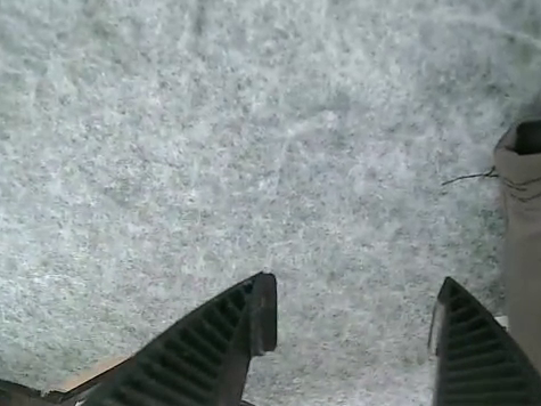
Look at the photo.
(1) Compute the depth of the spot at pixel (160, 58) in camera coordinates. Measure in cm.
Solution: 16.0 cm
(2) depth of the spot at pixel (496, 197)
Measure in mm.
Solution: 169 mm
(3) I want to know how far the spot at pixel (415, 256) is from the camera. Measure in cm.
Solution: 18.8 cm
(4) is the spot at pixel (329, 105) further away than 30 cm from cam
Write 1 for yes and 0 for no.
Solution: 0
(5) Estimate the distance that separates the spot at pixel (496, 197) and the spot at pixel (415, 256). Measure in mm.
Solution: 37 mm
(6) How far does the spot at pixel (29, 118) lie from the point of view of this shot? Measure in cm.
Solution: 17.9 cm
